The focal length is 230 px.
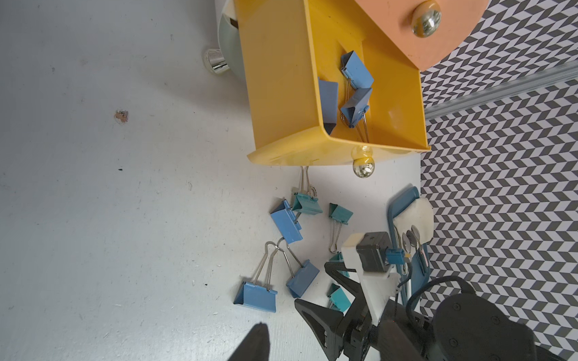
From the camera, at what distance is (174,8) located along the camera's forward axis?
0.269 m

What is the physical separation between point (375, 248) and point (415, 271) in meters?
0.568

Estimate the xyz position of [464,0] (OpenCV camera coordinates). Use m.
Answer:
(0.141, -0.136, 0.181)

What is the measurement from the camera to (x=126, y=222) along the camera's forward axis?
217 mm

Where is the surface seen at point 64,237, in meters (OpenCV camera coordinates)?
(-0.169, 0.042, 0.191)

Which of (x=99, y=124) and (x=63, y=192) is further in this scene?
(x=99, y=124)

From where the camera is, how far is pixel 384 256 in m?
0.214

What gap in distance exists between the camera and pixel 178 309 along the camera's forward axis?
0.233 metres

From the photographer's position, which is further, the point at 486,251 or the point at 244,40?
the point at 486,251

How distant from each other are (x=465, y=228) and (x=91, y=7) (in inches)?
36.49

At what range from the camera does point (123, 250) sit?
0.212m

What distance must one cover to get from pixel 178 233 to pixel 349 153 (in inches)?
7.30

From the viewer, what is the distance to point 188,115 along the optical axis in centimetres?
26.5

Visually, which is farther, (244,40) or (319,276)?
(319,276)

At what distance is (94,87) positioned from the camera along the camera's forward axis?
21.6 cm

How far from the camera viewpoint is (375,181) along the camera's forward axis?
54.5 centimetres

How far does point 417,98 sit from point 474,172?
61.4 cm

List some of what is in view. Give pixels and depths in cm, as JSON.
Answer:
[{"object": "grey drawer", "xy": [228, 46], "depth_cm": 21.9}]
